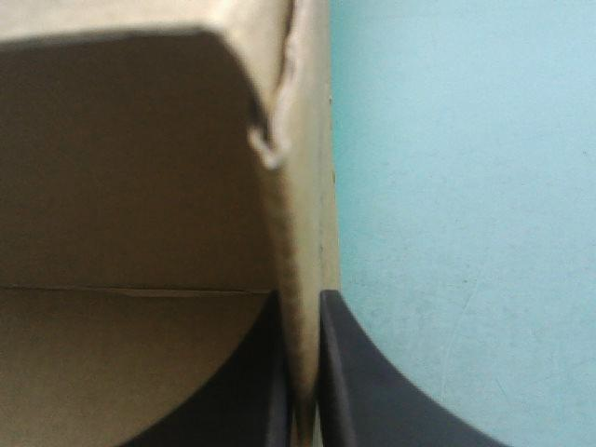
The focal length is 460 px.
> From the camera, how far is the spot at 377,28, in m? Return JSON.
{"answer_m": 0.404}
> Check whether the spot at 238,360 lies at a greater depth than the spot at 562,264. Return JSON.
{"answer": false}
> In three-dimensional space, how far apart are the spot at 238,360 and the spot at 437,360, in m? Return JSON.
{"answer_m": 0.171}
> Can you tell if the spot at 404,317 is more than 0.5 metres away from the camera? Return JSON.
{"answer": false}
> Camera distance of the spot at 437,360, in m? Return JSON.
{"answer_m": 0.228}
